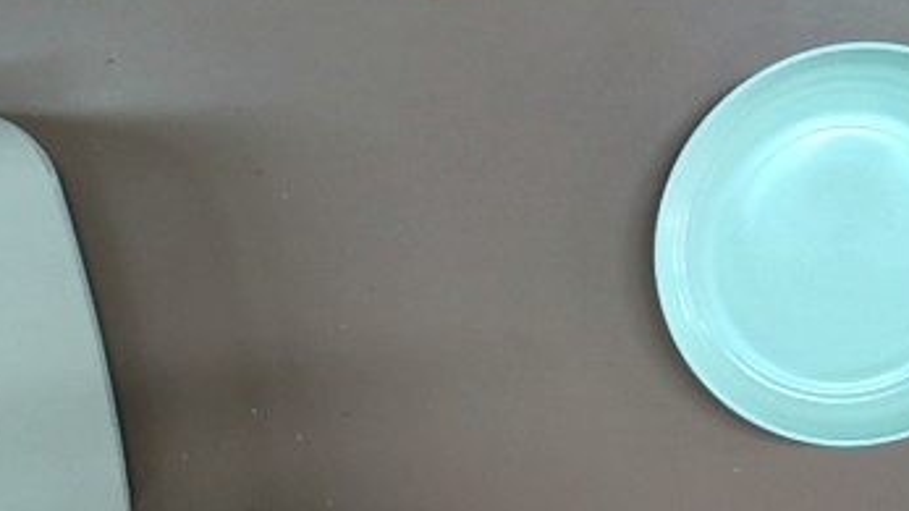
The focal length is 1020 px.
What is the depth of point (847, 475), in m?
0.548
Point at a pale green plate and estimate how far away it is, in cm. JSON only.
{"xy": [860, 239], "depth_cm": 51.7}
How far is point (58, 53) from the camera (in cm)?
51.2
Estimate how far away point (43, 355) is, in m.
0.467
